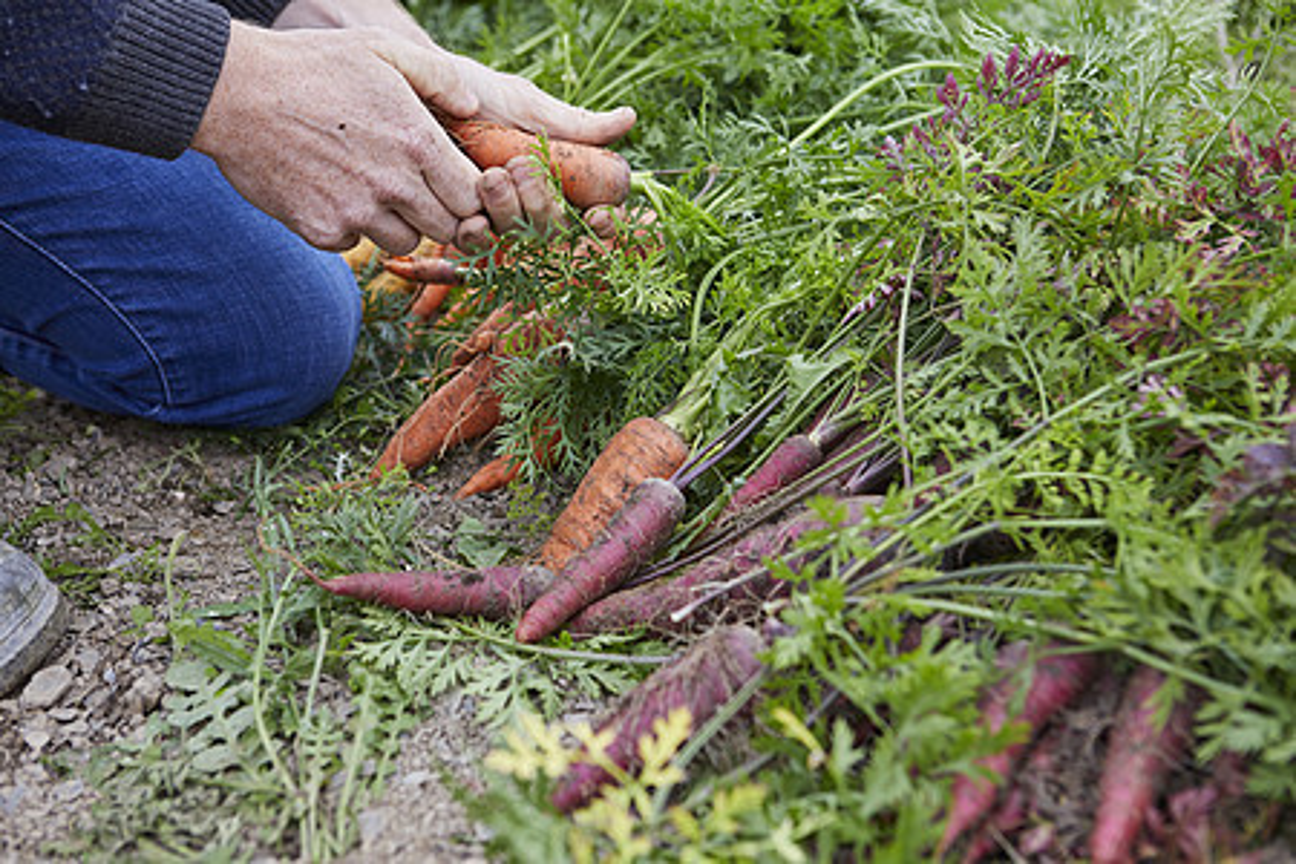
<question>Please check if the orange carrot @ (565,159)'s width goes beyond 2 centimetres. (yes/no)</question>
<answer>Yes</answer>
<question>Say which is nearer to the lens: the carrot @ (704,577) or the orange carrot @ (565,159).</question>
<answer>The carrot</answer>
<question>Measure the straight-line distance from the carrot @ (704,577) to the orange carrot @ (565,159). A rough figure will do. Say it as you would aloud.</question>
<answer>Twenty-eight centimetres</answer>
